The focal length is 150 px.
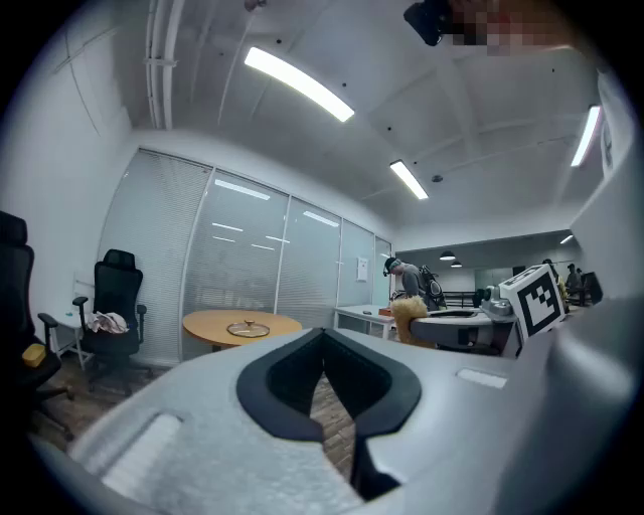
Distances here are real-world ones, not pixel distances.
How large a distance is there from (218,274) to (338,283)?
186.8cm

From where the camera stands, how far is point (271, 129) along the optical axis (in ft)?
6.93

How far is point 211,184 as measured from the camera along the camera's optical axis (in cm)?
154.6

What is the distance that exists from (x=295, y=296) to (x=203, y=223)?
1506 millimetres

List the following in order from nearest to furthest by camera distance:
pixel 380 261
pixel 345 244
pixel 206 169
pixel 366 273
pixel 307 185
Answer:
pixel 206 169 → pixel 307 185 → pixel 345 244 → pixel 366 273 → pixel 380 261

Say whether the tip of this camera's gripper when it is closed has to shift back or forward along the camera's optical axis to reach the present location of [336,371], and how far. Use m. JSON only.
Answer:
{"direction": "back", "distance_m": 0.021}

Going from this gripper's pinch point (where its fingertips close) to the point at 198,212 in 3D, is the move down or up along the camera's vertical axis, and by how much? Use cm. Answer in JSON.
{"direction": "up", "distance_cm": 53.7}

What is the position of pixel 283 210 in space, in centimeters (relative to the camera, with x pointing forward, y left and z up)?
(214.7, 57.4, 64.8)

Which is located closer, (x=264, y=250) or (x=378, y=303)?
(x=264, y=250)

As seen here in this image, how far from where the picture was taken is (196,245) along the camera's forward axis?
1416mm

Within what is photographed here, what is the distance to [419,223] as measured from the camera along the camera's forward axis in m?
3.86

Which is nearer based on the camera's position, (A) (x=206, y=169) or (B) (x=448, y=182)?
(A) (x=206, y=169)

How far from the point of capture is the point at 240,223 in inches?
69.17

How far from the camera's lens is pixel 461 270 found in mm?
4481

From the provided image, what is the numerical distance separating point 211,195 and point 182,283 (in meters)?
1.07

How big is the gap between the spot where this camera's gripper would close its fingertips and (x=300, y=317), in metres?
2.20

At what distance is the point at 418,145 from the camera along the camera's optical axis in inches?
92.52

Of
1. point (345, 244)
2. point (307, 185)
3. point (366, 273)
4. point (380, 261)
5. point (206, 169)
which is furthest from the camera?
point (380, 261)

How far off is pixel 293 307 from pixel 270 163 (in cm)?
219.2

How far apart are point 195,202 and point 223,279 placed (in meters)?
0.97

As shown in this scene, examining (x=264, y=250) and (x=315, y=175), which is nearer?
(x=264, y=250)

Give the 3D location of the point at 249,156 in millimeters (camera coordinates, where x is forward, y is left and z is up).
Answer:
(1860, 1067, 1435)

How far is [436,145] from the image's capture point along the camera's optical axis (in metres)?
2.19

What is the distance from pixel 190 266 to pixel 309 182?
2188 mm

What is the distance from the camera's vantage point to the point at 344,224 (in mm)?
2952

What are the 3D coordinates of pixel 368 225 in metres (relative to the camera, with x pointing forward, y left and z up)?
(3.528, -1.118, 0.695)

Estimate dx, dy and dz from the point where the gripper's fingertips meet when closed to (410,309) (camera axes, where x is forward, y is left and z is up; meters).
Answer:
(0.083, -0.118, -0.025)
